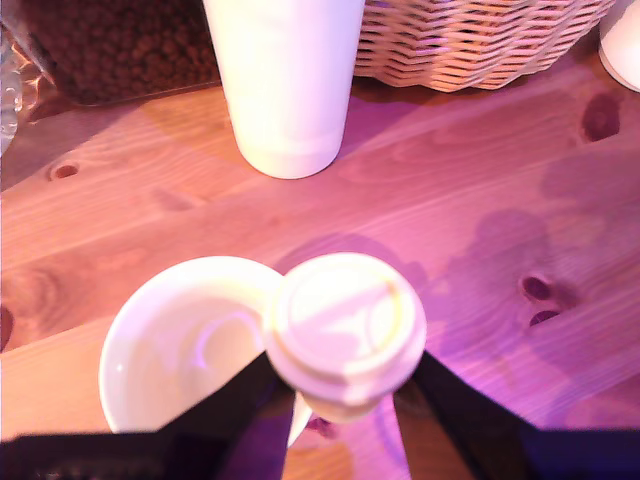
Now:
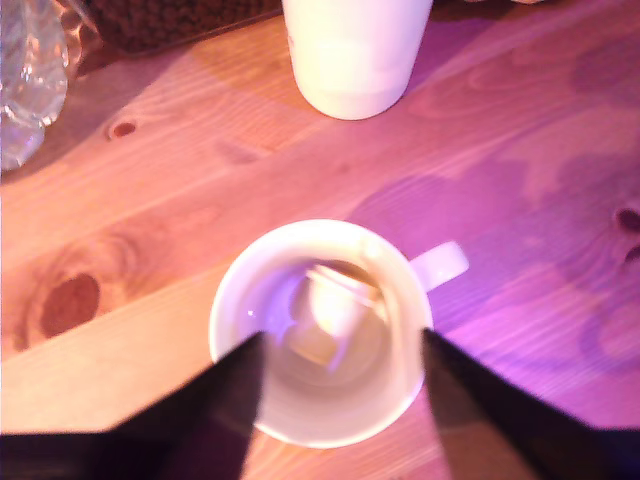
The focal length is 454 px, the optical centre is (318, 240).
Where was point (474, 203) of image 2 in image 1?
[393, 262]
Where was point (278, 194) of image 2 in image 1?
[208, 241]
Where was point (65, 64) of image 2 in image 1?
[17, 109]
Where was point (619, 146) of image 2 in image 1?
[525, 220]
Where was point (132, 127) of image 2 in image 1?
[74, 170]
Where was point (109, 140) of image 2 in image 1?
[49, 180]
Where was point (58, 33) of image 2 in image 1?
[14, 82]
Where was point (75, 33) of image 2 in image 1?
[34, 83]
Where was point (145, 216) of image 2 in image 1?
[72, 254]
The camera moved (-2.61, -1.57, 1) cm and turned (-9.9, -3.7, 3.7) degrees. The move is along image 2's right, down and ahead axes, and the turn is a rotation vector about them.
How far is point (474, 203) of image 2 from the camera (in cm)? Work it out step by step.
Match in image 1: (393, 262)
Lens distortion: small
Corrected for the turn = (393, 262) rotated by (9.9, 3.7, -3.7) degrees = (423, 177)
Shift in x = 423 - 474 = -51 px
Pixels from centre = 423 - 318 = 105 px
Depth = (focal length * move right - pixels from centre * move ahead) / shift = (454 * (-2.61) - 105 * 1) / (-51) = (-1184.94 - 105) / (-51) = -1289.94 / (-51) = 25.3 cm
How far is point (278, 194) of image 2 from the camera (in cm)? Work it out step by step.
Match in image 1: (208, 241)
Lens distortion: small
Corrected for the turn = (208, 241) rotated by (9.9, 3.7, -3.7) degrees = (235, 169)
Shift in x = 235 - 278 = -43 px
Pixels from centre = 235 - 318 = -83 px
Depth = (focal length * move right - pixels from centre * move ahead) / shift = (454 * (-2.61) - (-83) * 1) / (-43) = (-1184.94 - (-83)) / (-43) = -1101.94 / (-43) = 25.6 cm
